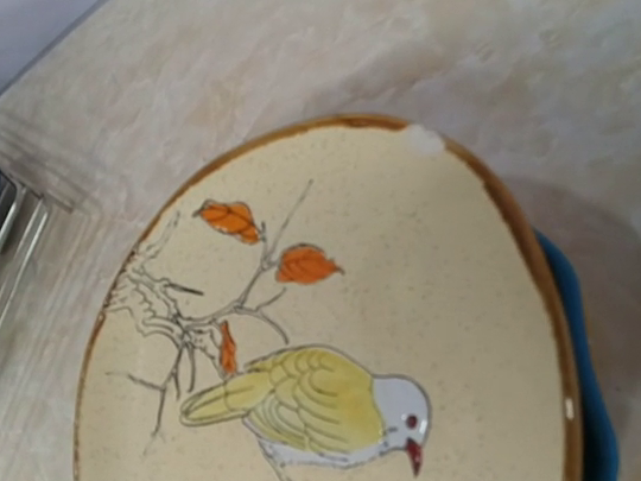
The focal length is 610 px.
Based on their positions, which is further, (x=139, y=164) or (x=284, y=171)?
(x=139, y=164)

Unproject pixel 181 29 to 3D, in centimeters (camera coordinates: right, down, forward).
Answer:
(-9.0, -13.7, 37.4)

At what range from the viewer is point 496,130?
23.9 cm

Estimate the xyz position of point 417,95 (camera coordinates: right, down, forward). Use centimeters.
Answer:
(4.3, -6.4, 26.4)

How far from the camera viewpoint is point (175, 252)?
237 millimetres

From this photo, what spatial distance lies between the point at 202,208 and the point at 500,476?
14.7 centimetres

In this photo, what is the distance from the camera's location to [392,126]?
0.582 feet

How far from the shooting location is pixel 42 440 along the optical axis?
1.103 feet

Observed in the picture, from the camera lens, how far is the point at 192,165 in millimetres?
329

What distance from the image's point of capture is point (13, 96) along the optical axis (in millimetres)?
485

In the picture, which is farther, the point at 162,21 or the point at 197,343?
the point at 162,21

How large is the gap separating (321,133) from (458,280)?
0.071m

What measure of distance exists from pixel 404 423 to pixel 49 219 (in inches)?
12.62

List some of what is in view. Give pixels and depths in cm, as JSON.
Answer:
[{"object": "cream bird-pattern plate", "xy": [327, 316], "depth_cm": 18.9}]

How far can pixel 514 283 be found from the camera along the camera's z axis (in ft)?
0.452

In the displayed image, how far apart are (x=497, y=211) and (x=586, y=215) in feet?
0.280

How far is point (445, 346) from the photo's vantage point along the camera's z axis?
6.15 inches

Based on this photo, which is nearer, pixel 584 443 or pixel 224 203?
pixel 584 443
